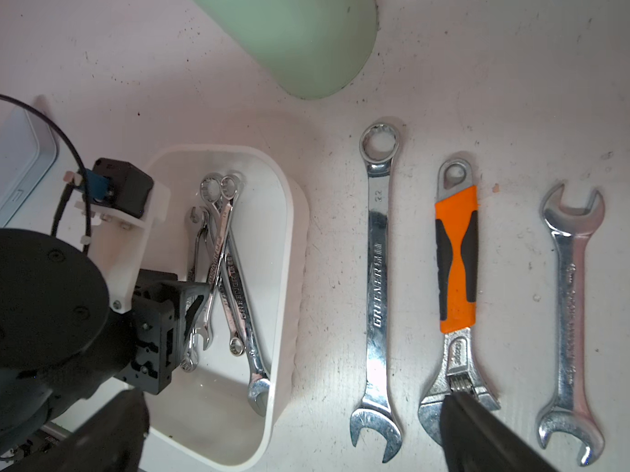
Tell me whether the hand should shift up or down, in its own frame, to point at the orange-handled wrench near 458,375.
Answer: down
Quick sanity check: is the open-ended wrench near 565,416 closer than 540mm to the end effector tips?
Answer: yes
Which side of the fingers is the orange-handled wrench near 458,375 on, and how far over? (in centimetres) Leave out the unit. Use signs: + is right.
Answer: 11.7
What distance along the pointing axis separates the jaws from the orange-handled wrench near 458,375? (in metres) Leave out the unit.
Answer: 0.101
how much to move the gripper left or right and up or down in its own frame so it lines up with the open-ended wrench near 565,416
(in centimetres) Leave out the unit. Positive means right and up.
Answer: [17.9, -11.0]
